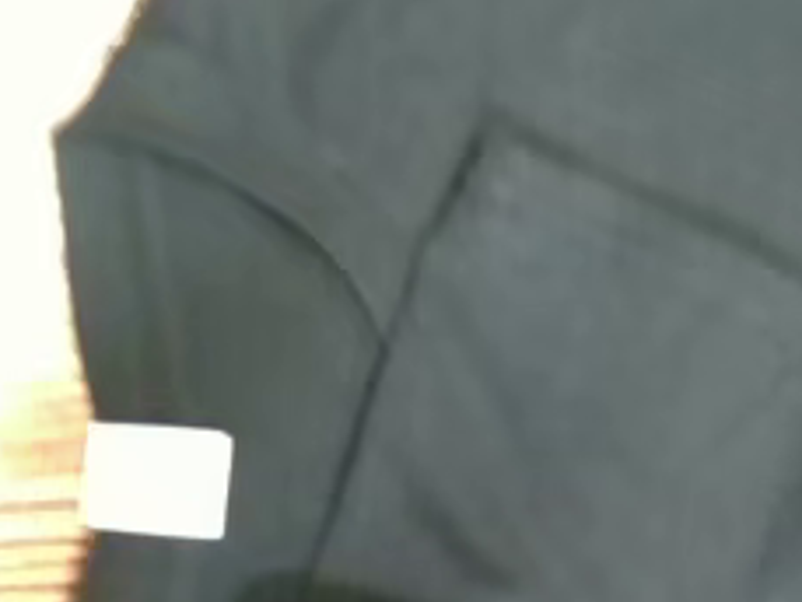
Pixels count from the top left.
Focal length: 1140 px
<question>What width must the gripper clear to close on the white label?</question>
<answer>0.036 m</answer>
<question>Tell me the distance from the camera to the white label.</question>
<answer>0.301 m</answer>
